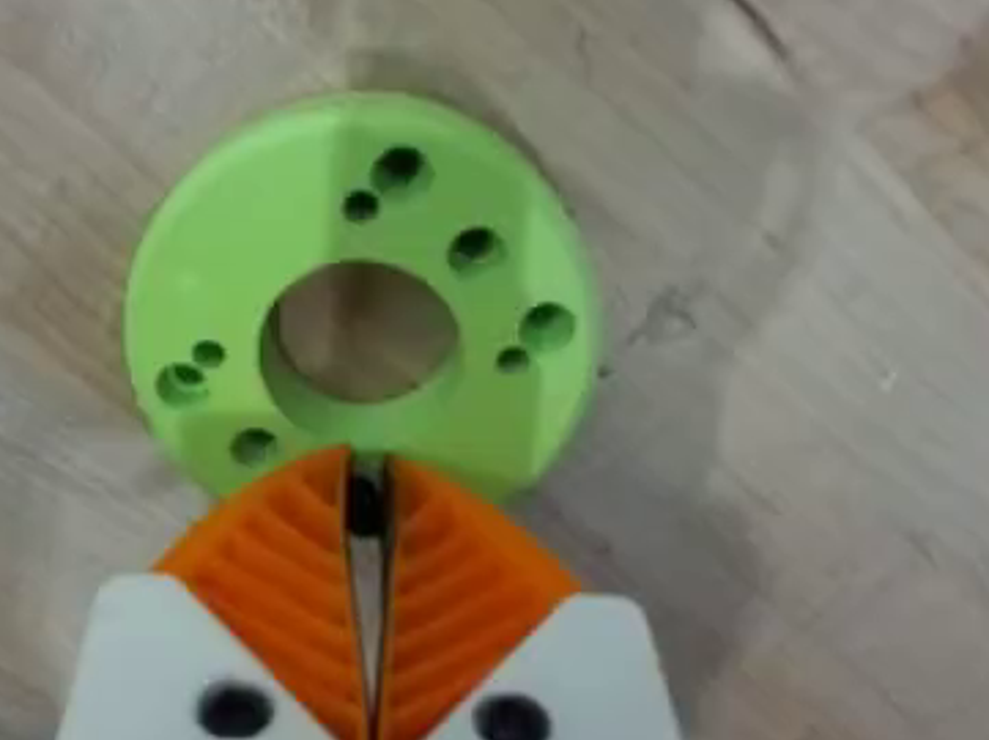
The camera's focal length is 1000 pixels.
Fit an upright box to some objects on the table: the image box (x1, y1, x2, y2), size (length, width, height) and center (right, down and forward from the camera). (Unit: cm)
green plastic ring: [126, 93, 600, 499], [8.1, 6.7, 3.9], [-2.1, -1.3, 18.2] cm

